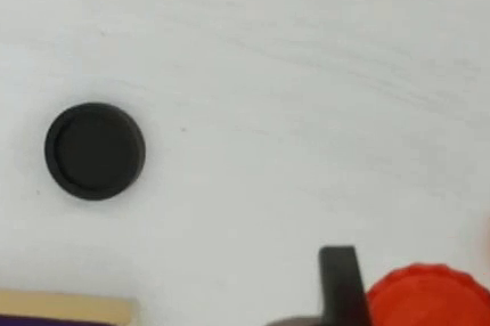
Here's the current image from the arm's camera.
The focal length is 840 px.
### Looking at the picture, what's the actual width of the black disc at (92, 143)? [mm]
31

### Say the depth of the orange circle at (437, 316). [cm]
16.8

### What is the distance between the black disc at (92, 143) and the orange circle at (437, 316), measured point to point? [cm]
13.9

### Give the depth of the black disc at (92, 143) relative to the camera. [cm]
26.4

